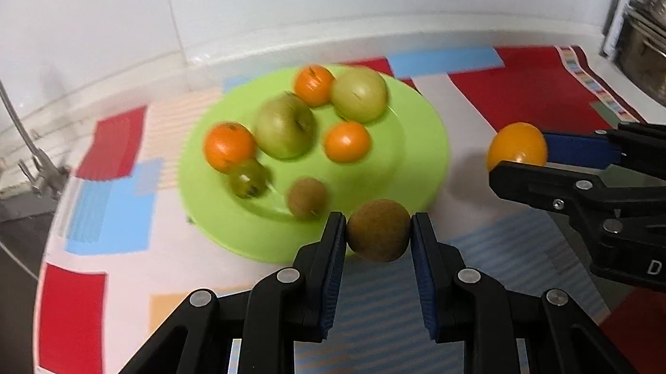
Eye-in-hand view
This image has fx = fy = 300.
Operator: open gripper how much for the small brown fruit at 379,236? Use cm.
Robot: 2.6 centimetres
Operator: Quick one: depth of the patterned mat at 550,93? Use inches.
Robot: 12.6 inches
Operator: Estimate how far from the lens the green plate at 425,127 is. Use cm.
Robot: 24.0 centimetres
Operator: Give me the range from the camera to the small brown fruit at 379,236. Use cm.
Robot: 10.9 centimetres
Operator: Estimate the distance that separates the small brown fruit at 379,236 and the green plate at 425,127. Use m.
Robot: 0.146 metres
